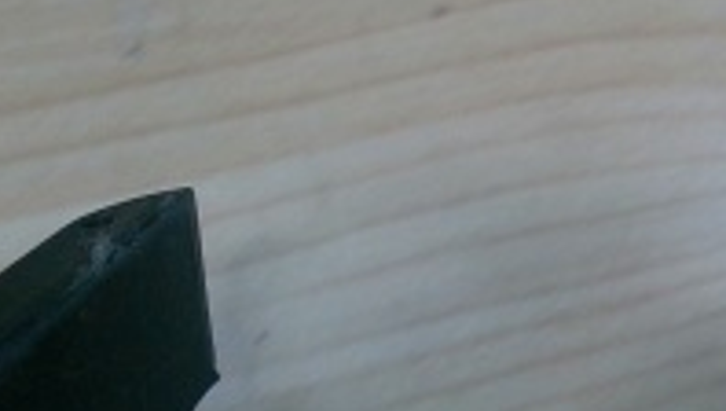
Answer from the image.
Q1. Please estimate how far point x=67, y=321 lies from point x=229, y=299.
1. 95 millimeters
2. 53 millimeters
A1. 2

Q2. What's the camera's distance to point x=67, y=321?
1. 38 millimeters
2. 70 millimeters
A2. 2

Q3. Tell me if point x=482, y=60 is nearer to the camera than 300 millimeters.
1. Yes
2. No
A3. 1

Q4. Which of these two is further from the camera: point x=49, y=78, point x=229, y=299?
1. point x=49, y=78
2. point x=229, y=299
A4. 1

